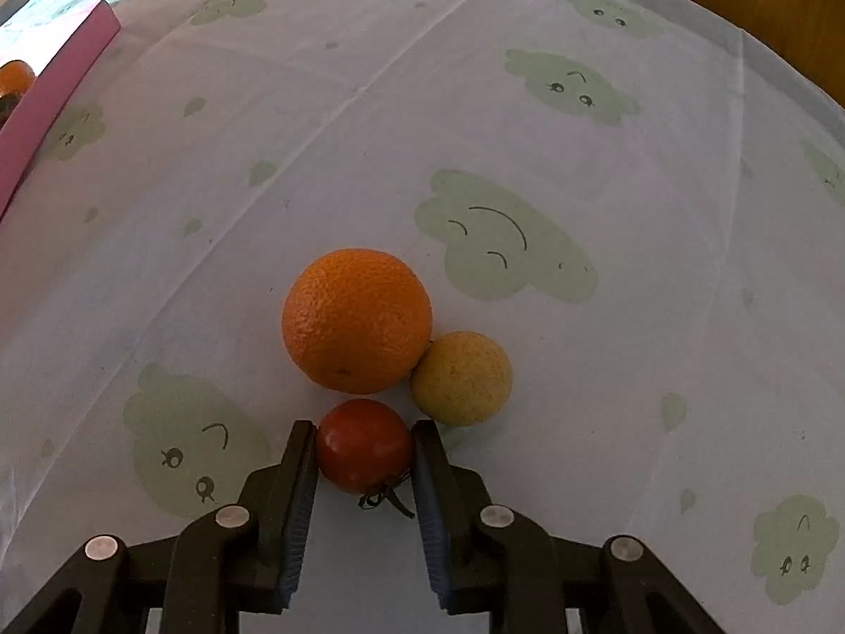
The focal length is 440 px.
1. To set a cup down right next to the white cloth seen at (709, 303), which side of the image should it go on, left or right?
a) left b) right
b
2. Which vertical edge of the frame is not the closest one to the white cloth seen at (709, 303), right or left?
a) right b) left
b
